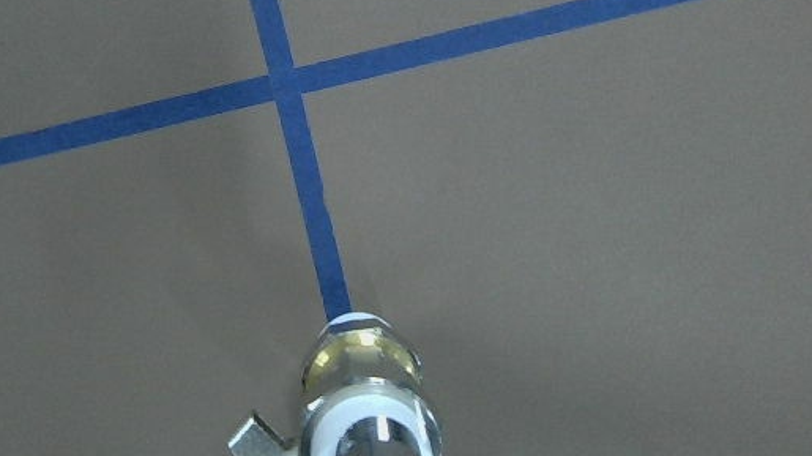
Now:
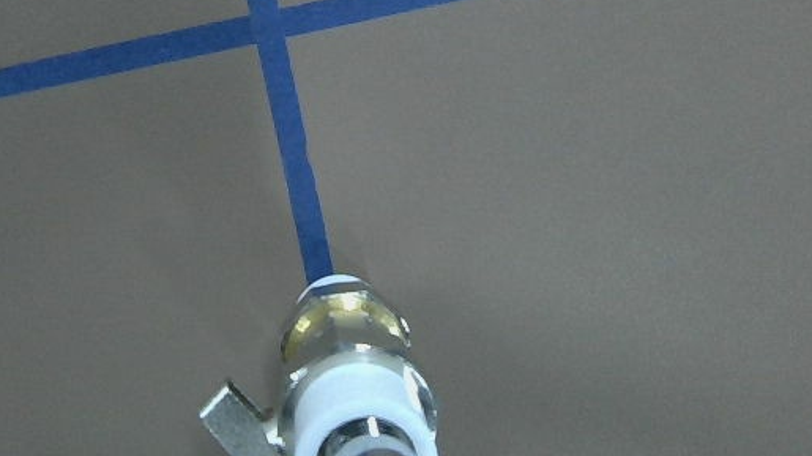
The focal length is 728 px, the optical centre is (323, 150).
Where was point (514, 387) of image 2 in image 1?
[524, 414]
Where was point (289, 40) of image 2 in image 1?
[305, 96]
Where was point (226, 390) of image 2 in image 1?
[251, 421]
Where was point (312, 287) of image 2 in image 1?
[331, 325]
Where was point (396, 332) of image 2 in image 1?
[407, 366]
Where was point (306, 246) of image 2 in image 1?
[325, 287]
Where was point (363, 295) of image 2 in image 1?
[377, 332]
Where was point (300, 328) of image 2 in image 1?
[319, 363]
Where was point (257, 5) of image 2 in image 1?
[275, 65]
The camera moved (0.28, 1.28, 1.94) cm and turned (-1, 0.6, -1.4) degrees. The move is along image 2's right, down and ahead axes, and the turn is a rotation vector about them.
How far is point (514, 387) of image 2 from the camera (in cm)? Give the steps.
Match in image 1: (524, 414)
Lens distortion: small
With the camera's turn undone = (524, 414) rotated by (1, -0.6, 1.4) degrees = (508, 404)
Parallax in y = 404 − 387 = 17 px
Pixels from centre = 404 − 150 = 254 px
Depth = (focal length × move down − pixels from centre × move ahead) / parallax = (728 × 1.28 − 254 × 1.94) / 17 = (931.84 − 492.76) / 17 = 439.08 / 17 = 25.8 cm
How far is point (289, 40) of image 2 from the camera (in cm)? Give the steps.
Match in image 1: (305, 96)
Lens distortion: small
With the camera's turn undone = (305, 96) rotated by (1, -0.6, 1.4) degrees = (299, 83)
Parallax in y = 83 − 40 = 43 px
Pixels from centre = 83 − 150 = -67 px
Depth = (focal length × move down − pixels from centre × move ahead) / parallax = (728 × 1.28 − (-67) × 1.94) / 43 = (931.84 − (-129.98)) / 43 = 1061.82 / 43 = 24.7 cm
